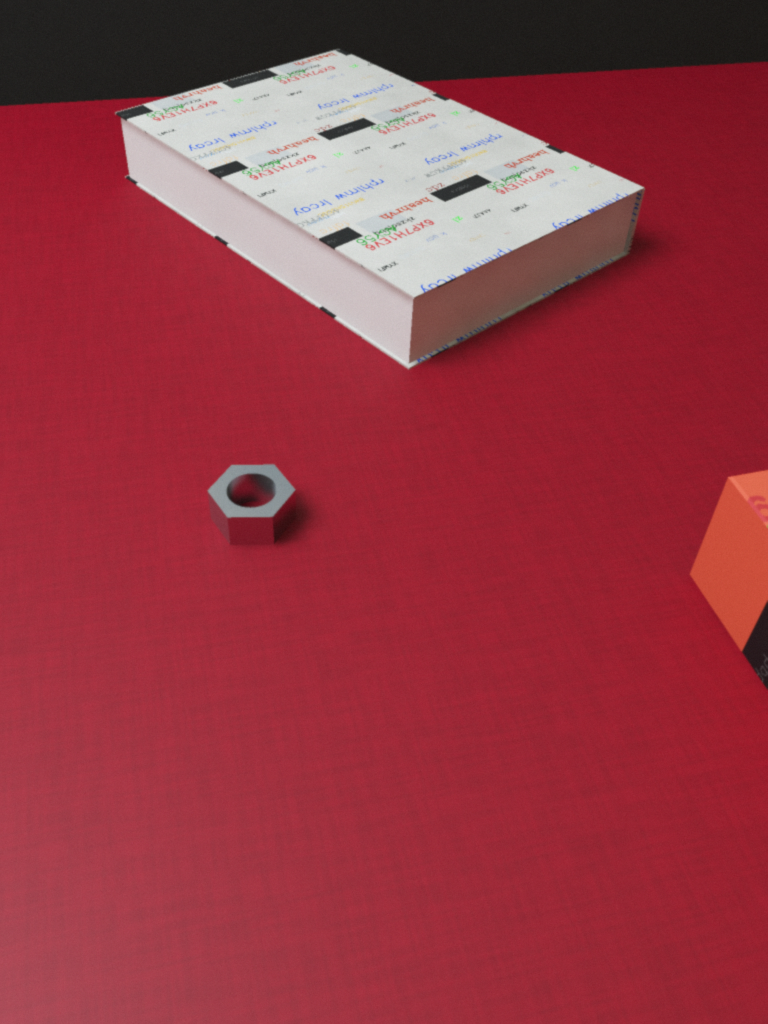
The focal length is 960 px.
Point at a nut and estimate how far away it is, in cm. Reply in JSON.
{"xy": [252, 490], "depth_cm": 33.8}
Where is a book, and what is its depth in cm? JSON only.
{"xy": [380, 198], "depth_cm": 43.3}
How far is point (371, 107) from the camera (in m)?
0.504
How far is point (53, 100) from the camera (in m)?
0.726
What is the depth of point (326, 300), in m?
0.426
